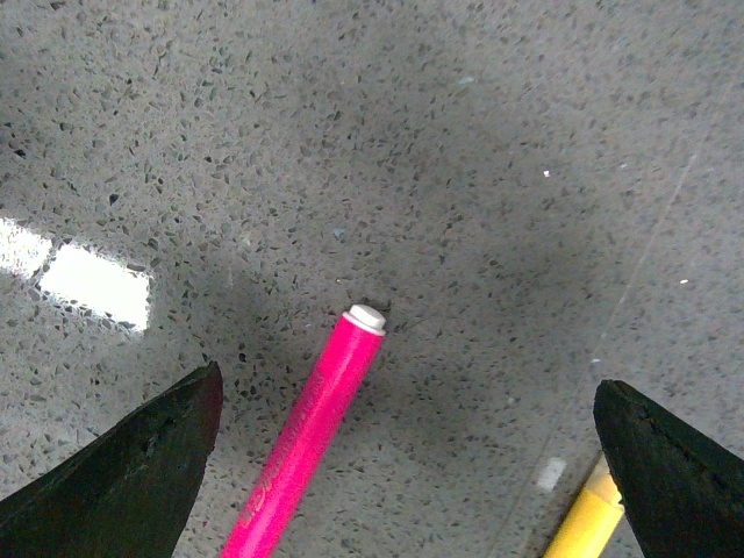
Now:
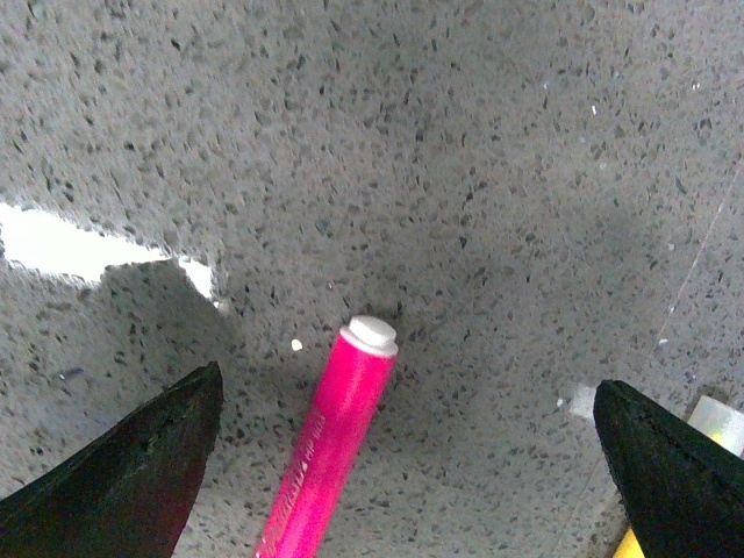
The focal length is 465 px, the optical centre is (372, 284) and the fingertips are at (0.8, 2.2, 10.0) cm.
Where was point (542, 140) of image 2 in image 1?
[507, 190]
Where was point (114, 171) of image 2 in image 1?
[194, 174]
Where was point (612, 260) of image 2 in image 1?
[556, 289]
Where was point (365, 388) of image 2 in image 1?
[356, 358]
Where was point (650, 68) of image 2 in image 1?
[588, 149]
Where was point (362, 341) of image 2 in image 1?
[359, 320]
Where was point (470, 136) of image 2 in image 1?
[453, 181]
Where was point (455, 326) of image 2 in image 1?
[430, 324]
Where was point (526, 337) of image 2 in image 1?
[485, 342]
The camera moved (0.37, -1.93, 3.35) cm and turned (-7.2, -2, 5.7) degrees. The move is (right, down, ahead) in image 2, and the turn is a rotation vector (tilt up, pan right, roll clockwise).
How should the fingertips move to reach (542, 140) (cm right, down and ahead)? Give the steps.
Same point in image 1: (507, 190)
Lens distortion: small
Corrected for the turn = (507, 190) rotated by (7.2, 2, -5.7) degrees = (517, 111)
Parallax in y = 111 - 140 = -29 px
Pixels from centre = 111 - 284 = -173 px
Depth = (focal length * move down - pixels from centre * move ahead) / parallax = (465 * (-1.93) - (-173) * 3.35) / (-29) = (-897.45 - (-579.55)) / (-29) = -317.9 / (-29) = 11.0 cm
Right of the camera = (x - centre x) * depth / focal length = (542 - 372) * 11.0 / 465 = 4.0 cm
Down from the camera = (y - centre y) * depth / focal length = (140 - 284) * 11.0 / 465 = -3.4 cm
From the fingertips = (right, down, depth) - fingertips = (4.0, -3.4, 11.0) - (0.8, 2.2, 10.0) = (3.2, -5.6, 1.0) cm
Between the fingers? no
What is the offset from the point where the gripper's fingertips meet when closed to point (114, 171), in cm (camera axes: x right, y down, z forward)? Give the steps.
Same point in image 1: (194, 174)
Lens distortion: small
Corrected for the turn = (194, 174) rotated by (7.2, 2, -5.7) degrees = (193, 130)
Parallax in x = 193 - 114 = 79 px
Pixels from centre = 193 - 372 = -179 px
Depth = (focal length * move right - pixels from centre * move ahead) / parallax = (465 * 0.37 - (-179) * 3.35) / 79 = (172.05 - (-599.65)) / 79 = 771.7 / 79 = 9.8 cm
Right of the camera = (x - centre x) * depth / focal length = (114 - 372) * 9.8 / 465 = -5.4 cm
Down from the camera = (y - centre y) * depth / focal length = (171 - 284) * 9.8 / 465 = -2.4 cm
From the fingertips = (right, down, depth) - fingertips = (-5.4, -2.4, 9.8) - (0.8, 2.2, 10.0) = (-6.2, -4.6, -0.2) cm
Between the fingers? no
